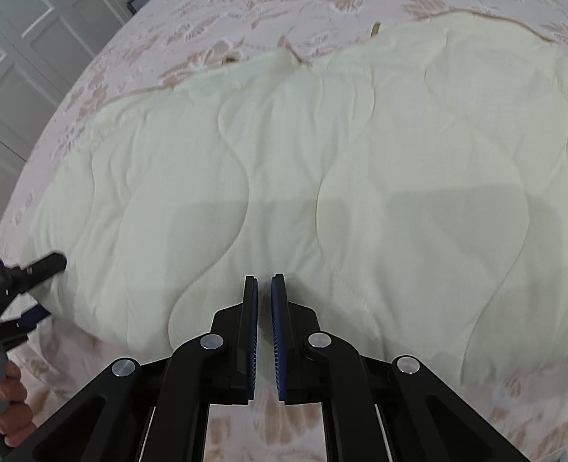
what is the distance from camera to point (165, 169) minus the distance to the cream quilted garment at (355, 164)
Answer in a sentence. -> That's about 3.0 centimeters.
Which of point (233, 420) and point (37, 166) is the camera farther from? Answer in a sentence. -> Point (37, 166) is more distant.
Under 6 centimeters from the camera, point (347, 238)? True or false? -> False
